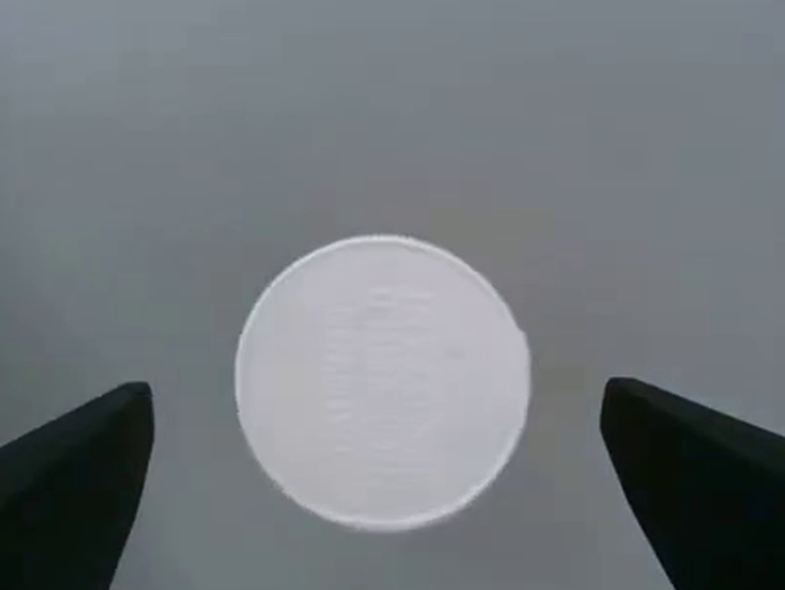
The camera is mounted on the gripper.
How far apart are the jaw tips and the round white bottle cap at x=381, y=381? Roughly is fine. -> 2 cm
